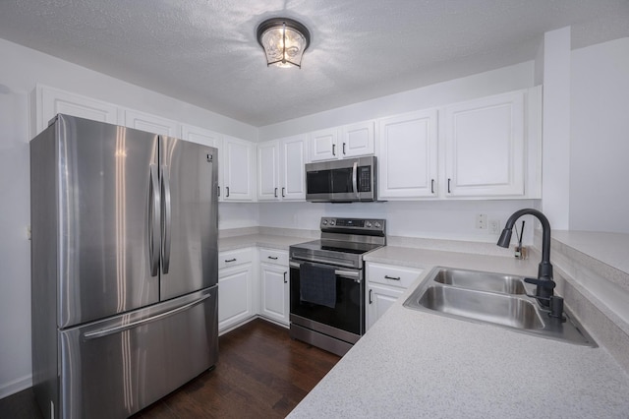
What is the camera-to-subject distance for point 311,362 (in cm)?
212

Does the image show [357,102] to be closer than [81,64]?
No

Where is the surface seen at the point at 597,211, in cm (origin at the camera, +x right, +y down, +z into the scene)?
(194, 2, 174)

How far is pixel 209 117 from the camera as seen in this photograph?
301cm

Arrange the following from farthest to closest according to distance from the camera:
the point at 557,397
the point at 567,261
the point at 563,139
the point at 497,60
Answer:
the point at 497,60 → the point at 563,139 → the point at 567,261 → the point at 557,397

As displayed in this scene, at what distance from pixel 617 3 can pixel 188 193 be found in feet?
9.15

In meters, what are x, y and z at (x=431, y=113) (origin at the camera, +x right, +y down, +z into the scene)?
(0.94, -0.77, 2.04)

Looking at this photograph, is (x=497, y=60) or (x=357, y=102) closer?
(x=497, y=60)

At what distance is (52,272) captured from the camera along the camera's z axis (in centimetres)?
136

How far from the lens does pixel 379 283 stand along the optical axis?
202 cm

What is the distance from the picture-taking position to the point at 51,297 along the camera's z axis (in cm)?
138

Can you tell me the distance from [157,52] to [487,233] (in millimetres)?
2910

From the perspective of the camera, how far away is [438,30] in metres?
1.61

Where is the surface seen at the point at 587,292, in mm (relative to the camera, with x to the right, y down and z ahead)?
(918, 279, 855)

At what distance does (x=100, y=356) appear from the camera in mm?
1411

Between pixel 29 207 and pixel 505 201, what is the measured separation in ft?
11.9

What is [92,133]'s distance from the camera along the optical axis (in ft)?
4.54

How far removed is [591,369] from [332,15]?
1.83m

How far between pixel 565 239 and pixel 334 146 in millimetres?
1820

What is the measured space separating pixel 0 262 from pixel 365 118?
3.16m

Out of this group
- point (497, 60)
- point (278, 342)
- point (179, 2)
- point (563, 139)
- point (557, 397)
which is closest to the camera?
point (557, 397)

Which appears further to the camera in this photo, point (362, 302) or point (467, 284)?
point (362, 302)

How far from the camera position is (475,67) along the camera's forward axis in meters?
2.04
